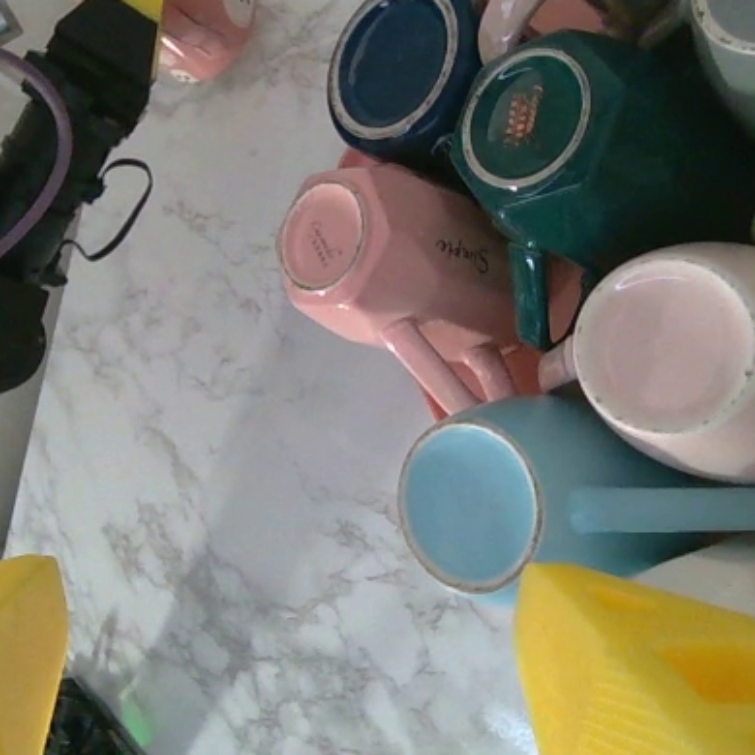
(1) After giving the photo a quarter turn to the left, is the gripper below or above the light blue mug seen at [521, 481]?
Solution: Below
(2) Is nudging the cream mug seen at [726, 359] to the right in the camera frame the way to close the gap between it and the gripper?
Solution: No
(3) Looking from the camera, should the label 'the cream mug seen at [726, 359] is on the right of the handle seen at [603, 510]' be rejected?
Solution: No
